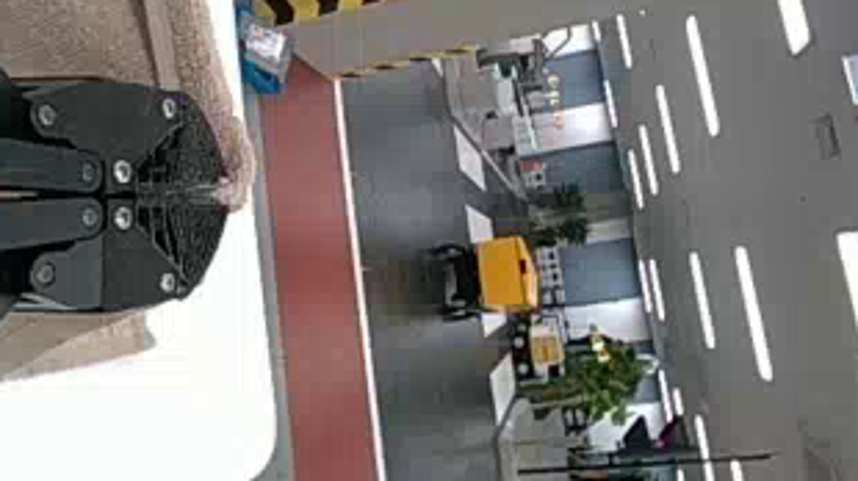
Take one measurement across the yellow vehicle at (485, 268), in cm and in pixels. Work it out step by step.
Actual size ≈ 51.2 cm
Edge pixels: (482, 244), (491, 309)
Size in pixels = sqrt((491 - 482)^2 + (309 - 244)^2) = 66 px
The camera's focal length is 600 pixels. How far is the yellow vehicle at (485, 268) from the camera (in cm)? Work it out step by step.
Distance = focal length * actual size / size in pixels = 600 * 51.2 / 66 = 465.5 cm
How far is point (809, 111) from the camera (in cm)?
378.0
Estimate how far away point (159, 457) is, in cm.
38.3
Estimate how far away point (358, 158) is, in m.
3.421
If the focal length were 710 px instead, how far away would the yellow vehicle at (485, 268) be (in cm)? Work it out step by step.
Distance = focal length * actual size / size in pixels = 710 * 51.2 / 66 = 550.8 cm
